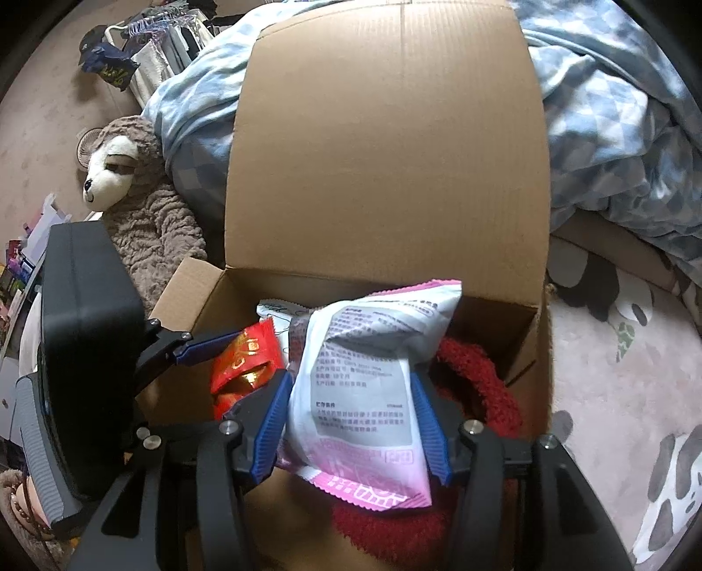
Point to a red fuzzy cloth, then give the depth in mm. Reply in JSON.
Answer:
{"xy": [478, 374], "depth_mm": 146}

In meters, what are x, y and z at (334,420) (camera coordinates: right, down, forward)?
(-0.005, 0.044, 0.095)

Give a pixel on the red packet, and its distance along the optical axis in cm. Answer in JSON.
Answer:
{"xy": [246, 356], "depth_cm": 16.0}

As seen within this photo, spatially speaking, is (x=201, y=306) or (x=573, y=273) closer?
(x=201, y=306)

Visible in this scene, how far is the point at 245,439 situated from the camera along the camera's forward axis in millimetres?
70

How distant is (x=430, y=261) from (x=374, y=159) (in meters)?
0.069

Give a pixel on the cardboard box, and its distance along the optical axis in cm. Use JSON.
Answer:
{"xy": [386, 145], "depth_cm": 13.8}

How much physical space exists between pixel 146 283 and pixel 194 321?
0.085m

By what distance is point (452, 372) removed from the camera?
15.8cm

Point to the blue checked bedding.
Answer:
[614,131]

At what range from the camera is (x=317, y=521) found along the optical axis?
160 millimetres

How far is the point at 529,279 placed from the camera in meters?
0.127

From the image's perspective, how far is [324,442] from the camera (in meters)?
0.097

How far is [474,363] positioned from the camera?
0.152 metres

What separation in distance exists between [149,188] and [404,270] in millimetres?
280

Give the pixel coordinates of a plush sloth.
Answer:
(127,180)

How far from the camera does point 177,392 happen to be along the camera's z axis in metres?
0.172

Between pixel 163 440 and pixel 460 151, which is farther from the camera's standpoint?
pixel 460 151

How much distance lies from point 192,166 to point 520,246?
282mm

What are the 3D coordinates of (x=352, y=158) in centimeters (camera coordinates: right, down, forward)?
(0.2, -8.8, 14.7)

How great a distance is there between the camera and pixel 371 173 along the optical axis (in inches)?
5.73

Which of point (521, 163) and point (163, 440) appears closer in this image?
point (163, 440)
